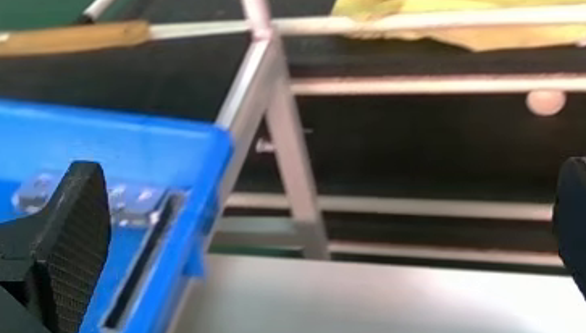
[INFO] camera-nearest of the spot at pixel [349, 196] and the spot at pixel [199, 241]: the spot at pixel [199, 241]
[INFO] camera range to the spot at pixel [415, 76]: 103.5 centimeters
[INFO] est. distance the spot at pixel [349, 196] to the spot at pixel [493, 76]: 39.4 centimeters
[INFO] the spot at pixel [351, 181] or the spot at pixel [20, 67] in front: the spot at pixel [20, 67]
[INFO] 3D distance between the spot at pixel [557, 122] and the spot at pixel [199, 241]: 114.5 centimeters
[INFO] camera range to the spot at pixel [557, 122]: 142.5 centimeters
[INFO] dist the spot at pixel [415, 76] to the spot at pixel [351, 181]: 36.8 centimeters
